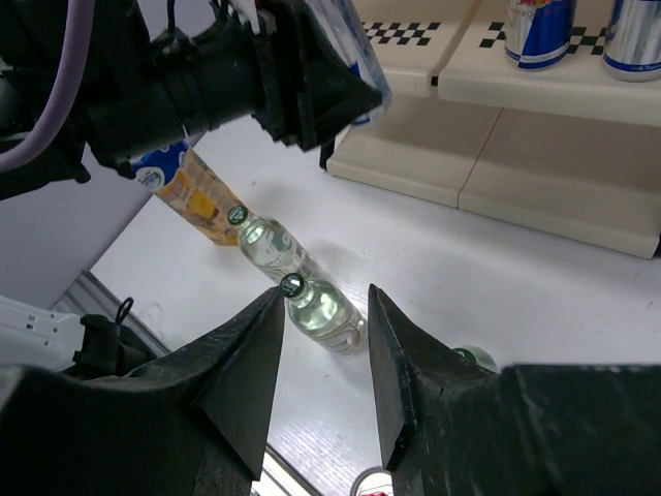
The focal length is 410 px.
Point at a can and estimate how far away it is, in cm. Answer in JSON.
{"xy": [538, 26], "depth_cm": 31.8}
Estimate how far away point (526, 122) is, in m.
0.573
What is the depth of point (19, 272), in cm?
71.0
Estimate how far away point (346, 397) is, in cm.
50.6
